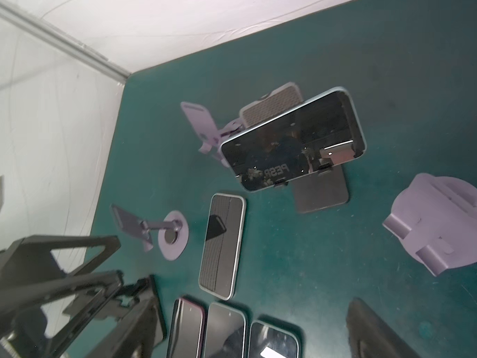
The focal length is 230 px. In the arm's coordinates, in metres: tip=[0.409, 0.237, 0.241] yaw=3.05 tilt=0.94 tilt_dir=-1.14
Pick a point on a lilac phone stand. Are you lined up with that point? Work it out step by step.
Lilac phone stand: pixel (442, 219)
Spot straight below the gripper: (358, 276)
Offset right in the image ≈ 0.080 m
Offset up in the image ≈ 0.044 m
Image right, in the arm's axes = (cos(yaw), sin(yaw)) = (cos(3.05), sin(3.05)) = (-0.996, 0.091)
Image up, in the arm's axes = (-sin(yaw), cos(yaw)) = (-0.091, -0.996)
Move = offset right * image right + offset up * image up = 0.080 * (-0.996, 0.091) + 0.044 * (-0.091, -0.996) = (-0.084, -0.037) m
Goal = tip + move = (0.409, 0.237) + (-0.084, -0.037) = (0.325, 0.200) m
Distance to move = sqrt((-0.084)^2 + (-0.037)^2) = 0.092 m
Lined up (within 0.02 m)? 0.092 >= 0.02, so no
